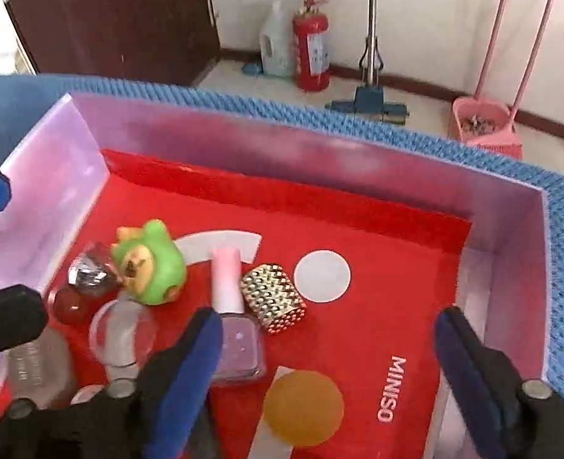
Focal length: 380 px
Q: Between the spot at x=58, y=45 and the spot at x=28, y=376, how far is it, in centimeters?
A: I'd say 91.6 cm.
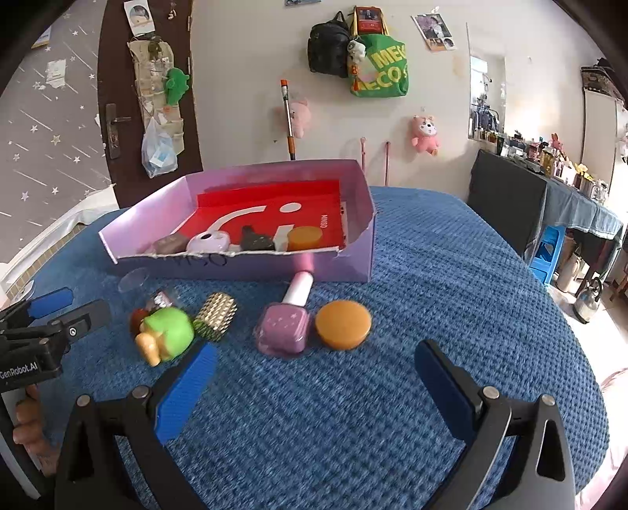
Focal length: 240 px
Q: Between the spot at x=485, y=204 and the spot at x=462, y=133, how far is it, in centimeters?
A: I'd say 47.4 cm.
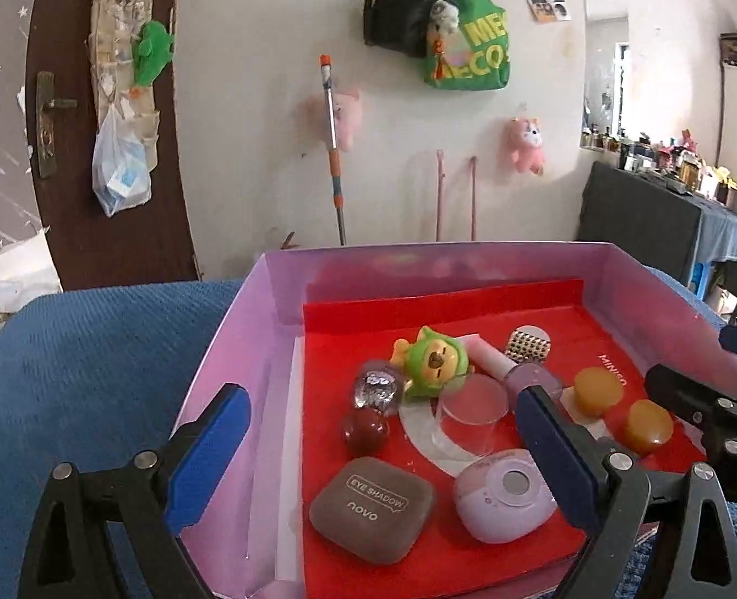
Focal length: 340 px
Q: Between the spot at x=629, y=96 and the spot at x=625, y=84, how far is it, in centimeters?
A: I'd say 6.6 cm.
